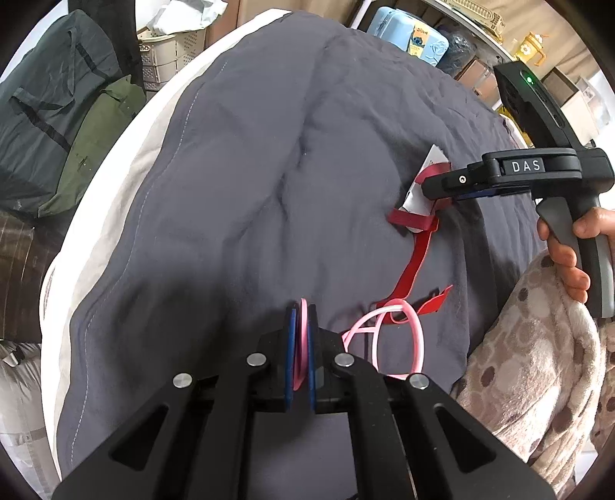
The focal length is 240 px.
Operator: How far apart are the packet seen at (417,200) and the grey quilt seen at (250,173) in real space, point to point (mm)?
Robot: roughly 131 mm
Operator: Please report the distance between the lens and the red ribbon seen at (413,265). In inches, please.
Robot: roughly 6.6 in
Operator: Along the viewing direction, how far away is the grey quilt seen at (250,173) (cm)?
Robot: roughly 15.0 cm
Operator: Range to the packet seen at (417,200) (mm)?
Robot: roughly 172 mm
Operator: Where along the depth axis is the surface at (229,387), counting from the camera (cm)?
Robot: roughly 6.2 cm
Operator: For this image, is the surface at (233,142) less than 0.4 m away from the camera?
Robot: yes
